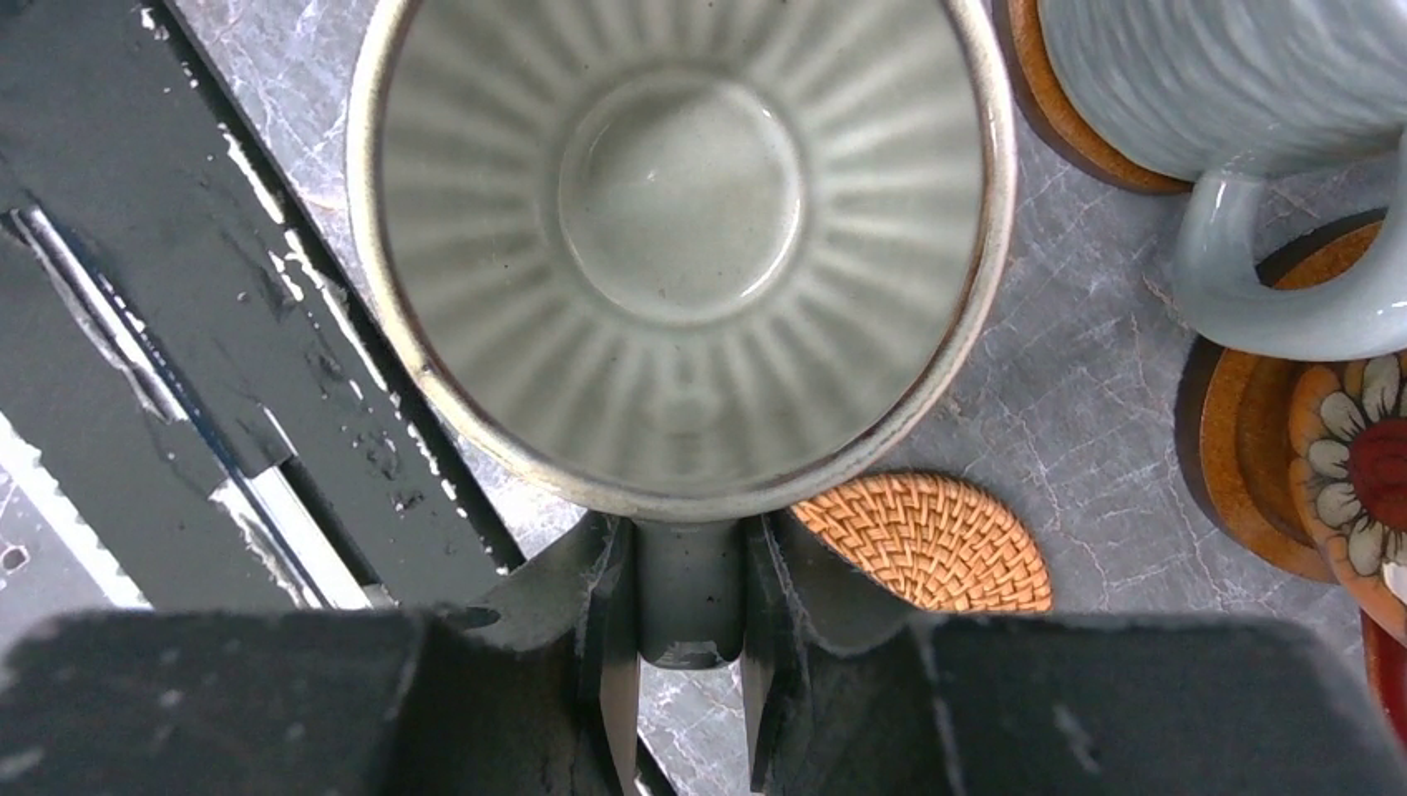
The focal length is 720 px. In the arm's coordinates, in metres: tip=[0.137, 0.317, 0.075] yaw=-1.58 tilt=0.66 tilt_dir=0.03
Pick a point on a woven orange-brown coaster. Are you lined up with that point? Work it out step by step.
Woven orange-brown coaster: pixel (931, 539)
Spot straight below the gripper: (692, 481)
Gap right in the picture ≈ 0.070 m
Gap up in the picture ≈ -0.041 m
Picture right, in the arm's axes = (cos(yaw), sin(yaw)) = (cos(-1.58), sin(-1.58)) = (-0.009, -1.000)
Picture up, in the arm's axes = (-sin(yaw), cos(yaw)) = (1.000, -0.009)
Move = gap right × picture right + gap up × picture up = 0.070 × (-0.009, -1.000) + (-0.041) × (1.000, -0.009) = (-0.042, -0.070) m
Target = tip + move = (0.137, 0.317) + (-0.042, -0.070) = (0.095, 0.247) m
Distance to move = √((-0.042)² + (-0.070)²) = 0.082 m
Lined up (within 0.02 m)? 0.082 ≥ 0.02, so no
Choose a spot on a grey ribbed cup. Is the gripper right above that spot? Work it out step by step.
Grey ribbed cup: pixel (682, 216)
Spot straight below the gripper: (692, 481)
Gap right in the picture ≈ -0.001 m
Gap up in the picture ≈ 0.053 m
Picture right, in the arm's axes = (cos(yaw), sin(yaw)) = (cos(-1.58), sin(-1.58)) = (-0.009, -1.000)
Picture up, in the arm's axes = (-sin(yaw), cos(yaw)) = (1.000, -0.009)
Move = gap right × picture right + gap up × picture up = -0.001 × (-0.009, -1.000) + 0.053 × (1.000, -0.009) = (0.053, 0.001) m
Target = tip + move = (0.137, 0.317) + (0.053, 0.001) = (0.190, 0.318) m
Distance to move = √(0.053² + 0.001²) = 0.053 m
Lined up (within 0.02 m)? 0.053 ≥ 0.02, so no
